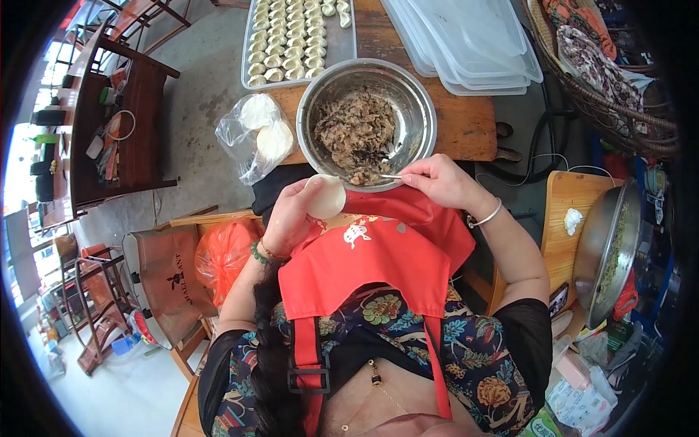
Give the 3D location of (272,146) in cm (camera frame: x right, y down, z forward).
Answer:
(-14.2, -13.0, 39.4)

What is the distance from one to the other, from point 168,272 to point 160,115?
3.206 ft

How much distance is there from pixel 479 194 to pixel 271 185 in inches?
16.68

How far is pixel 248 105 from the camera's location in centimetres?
40.2

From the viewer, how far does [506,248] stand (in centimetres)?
28.4

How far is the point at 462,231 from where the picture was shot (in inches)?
19.21

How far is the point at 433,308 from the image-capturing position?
8.54 inches

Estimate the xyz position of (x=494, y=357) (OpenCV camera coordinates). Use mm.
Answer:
(156, 150, 163)

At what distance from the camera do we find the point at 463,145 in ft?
1.46

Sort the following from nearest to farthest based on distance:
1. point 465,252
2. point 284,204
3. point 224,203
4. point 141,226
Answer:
1. point 284,204
2. point 465,252
3. point 224,203
4. point 141,226

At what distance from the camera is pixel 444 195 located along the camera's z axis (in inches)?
10.83

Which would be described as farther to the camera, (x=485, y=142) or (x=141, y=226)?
(x=141, y=226)

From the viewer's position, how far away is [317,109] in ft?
1.33

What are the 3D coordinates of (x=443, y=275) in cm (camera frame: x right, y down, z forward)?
(12.2, 7.7, 26.0)

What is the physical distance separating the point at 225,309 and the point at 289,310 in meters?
0.21

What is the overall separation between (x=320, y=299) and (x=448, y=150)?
40.9 centimetres

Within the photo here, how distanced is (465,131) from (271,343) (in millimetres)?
534

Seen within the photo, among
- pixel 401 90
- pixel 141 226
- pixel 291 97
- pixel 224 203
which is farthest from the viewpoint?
pixel 141 226

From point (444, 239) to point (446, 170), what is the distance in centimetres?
24.7

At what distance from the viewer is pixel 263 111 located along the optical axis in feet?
1.24

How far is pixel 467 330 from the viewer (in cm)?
19.4

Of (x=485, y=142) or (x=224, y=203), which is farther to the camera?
(x=224, y=203)

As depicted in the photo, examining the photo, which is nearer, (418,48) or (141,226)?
(418,48)
